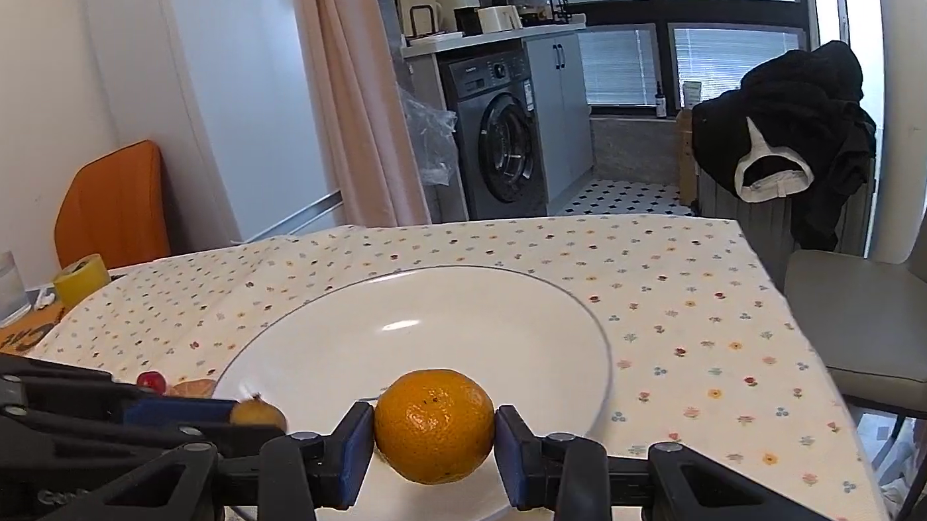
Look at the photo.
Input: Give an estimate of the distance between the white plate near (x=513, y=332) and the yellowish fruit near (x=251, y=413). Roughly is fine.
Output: 15 cm.
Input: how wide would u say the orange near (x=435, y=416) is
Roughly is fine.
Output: 3 cm.
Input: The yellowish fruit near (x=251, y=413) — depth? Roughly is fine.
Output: 19 cm.
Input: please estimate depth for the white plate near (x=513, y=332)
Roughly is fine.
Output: 28 cm.
